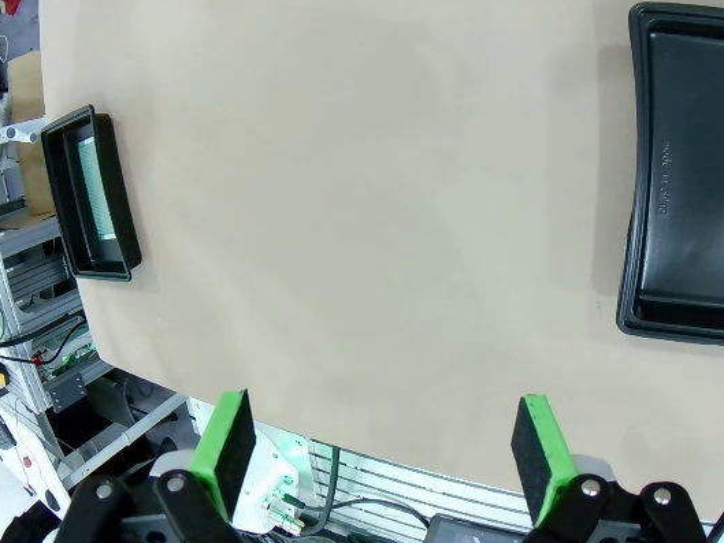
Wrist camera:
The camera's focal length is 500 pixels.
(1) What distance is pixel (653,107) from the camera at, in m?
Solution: 0.236 m
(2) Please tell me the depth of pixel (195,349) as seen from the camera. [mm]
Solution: 509 mm
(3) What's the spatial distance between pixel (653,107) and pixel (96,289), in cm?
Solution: 62.6 cm
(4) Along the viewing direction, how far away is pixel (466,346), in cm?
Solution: 35.2 cm
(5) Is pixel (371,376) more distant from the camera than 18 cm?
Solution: yes
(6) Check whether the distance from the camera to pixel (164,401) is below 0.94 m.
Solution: no
